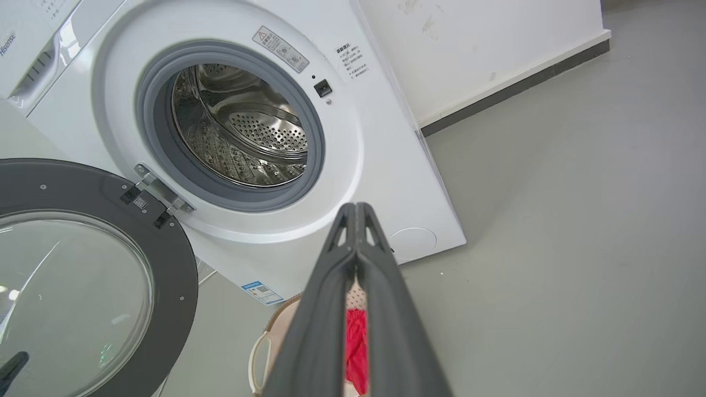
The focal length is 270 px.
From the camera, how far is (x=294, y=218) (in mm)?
614

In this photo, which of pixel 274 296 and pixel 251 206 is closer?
pixel 251 206

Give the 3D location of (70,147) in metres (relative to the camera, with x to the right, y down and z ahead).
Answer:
(-0.538, -0.093, 0.502)

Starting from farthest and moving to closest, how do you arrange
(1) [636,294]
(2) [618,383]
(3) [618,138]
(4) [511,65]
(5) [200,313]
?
(5) [200,313]
(4) [511,65]
(3) [618,138]
(1) [636,294]
(2) [618,383]

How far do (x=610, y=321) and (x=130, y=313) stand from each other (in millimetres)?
815

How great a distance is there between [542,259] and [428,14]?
78.0 cm

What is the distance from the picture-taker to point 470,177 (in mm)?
817

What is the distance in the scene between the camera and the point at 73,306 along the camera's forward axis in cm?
40.8

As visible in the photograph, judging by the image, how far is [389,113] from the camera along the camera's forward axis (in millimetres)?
439

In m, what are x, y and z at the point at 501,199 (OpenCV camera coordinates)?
(0.393, 0.011, 0.703)

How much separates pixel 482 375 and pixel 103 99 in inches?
32.36

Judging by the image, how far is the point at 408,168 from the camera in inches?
19.78

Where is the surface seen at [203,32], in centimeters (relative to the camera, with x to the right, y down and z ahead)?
(-21.6, -24.0, 39.2)

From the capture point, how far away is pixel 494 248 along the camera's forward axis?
0.62 meters

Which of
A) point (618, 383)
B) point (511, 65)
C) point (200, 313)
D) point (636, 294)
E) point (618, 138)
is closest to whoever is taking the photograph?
point (618, 383)

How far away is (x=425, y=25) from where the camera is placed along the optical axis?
0.86m

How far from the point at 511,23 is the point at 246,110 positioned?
88.3 cm

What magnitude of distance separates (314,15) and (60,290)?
56.1 cm

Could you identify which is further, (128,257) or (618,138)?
(618,138)

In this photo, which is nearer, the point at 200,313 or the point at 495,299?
the point at 495,299

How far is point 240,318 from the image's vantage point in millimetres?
910

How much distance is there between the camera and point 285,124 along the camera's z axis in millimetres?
877

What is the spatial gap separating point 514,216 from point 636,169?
0.27 meters
